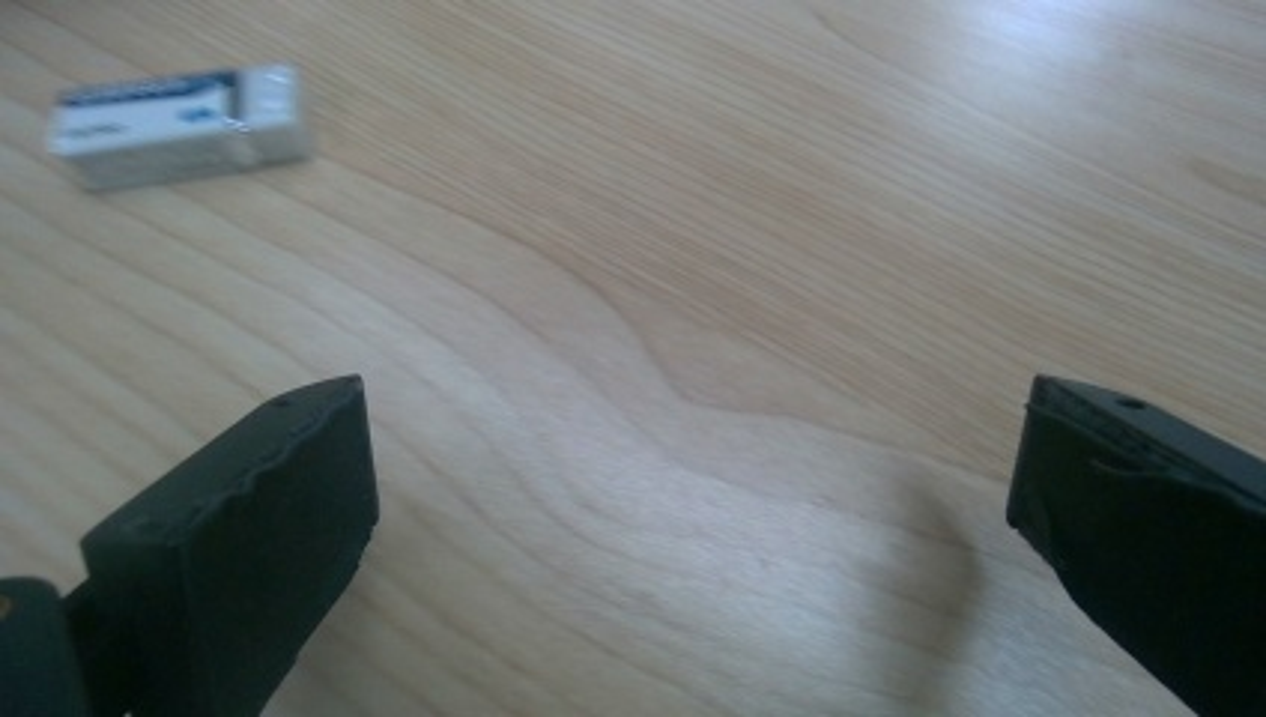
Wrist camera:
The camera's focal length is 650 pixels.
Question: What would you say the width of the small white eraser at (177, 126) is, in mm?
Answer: 19 mm

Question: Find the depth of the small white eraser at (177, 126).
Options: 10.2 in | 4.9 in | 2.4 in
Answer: 4.9 in

